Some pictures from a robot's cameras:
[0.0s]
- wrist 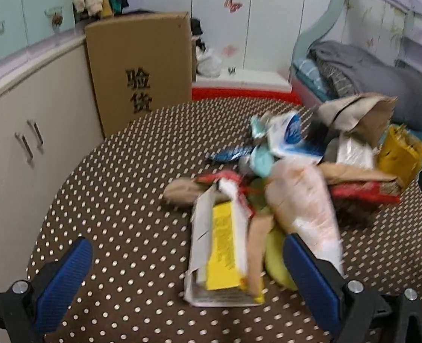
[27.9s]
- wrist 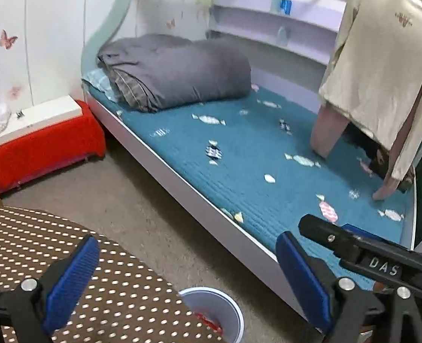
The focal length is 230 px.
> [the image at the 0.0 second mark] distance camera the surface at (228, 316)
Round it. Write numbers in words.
fifteen centimetres
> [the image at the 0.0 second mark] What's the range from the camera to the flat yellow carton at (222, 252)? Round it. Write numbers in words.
fifteen centimetres
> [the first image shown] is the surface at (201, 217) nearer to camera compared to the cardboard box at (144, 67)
yes
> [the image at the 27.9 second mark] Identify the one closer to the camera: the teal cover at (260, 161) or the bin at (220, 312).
the bin
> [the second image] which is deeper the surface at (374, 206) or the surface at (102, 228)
the surface at (102, 228)
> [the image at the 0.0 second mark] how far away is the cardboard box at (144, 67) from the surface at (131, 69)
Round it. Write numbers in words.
six centimetres
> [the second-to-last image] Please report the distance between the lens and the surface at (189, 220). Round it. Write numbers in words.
twenty-two centimetres
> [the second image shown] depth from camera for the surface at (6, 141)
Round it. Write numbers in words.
eighty-seven centimetres
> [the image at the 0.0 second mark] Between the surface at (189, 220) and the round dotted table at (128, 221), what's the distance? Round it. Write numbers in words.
six centimetres
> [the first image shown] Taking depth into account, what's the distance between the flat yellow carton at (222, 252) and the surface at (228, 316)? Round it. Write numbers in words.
six centimetres
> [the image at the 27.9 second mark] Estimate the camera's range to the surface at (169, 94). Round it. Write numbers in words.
one hundred ten centimetres
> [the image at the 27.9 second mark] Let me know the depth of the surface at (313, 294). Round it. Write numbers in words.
seven centimetres
